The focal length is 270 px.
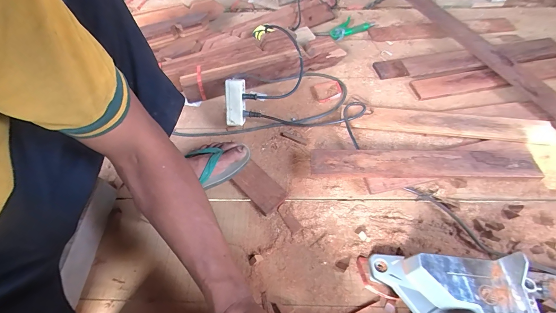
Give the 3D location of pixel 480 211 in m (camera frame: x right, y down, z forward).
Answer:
(0.392, 0.107, 0.528)

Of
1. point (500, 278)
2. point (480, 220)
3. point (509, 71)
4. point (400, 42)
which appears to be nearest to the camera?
point (500, 278)

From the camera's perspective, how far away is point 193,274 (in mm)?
346

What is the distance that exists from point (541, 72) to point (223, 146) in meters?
0.874

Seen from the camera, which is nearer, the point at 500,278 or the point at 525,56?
the point at 500,278

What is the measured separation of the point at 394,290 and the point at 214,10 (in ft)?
3.242

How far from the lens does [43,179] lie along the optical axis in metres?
0.336

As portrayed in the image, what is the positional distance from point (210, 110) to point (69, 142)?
406 millimetres

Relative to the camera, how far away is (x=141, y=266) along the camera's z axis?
1.639 feet

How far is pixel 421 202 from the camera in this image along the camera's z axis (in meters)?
0.548

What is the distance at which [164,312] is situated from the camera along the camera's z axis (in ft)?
1.498

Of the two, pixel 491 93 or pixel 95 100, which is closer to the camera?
pixel 95 100

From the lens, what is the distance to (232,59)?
0.748 meters

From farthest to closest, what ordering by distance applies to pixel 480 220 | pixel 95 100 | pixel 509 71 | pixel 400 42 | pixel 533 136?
pixel 400 42, pixel 509 71, pixel 533 136, pixel 480 220, pixel 95 100

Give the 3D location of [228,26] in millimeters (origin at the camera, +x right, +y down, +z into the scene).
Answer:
(-173, -451, 954)

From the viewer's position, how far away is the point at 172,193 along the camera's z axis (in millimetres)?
337

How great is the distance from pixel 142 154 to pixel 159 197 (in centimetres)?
5.6

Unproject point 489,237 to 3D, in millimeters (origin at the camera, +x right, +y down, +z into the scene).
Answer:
(386, 148, 501)

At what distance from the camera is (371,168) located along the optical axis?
565 millimetres

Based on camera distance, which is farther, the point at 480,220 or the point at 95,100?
the point at 480,220

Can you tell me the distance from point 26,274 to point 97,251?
241 mm

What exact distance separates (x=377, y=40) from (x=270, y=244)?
734mm

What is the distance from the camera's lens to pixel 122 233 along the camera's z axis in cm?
53.9
